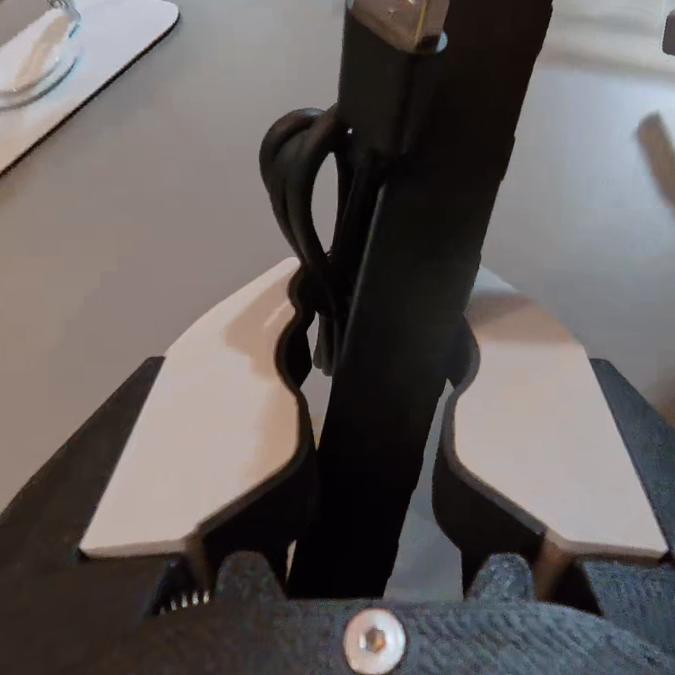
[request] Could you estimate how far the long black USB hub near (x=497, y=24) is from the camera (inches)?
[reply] 2.8 in
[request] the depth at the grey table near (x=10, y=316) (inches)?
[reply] 11.6 in
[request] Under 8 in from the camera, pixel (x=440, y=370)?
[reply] yes
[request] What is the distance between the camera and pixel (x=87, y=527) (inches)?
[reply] 2.8 in
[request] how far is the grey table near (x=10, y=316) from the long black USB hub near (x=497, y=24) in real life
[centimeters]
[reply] 30.2 cm
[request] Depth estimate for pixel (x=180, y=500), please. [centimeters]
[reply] 7.2 cm
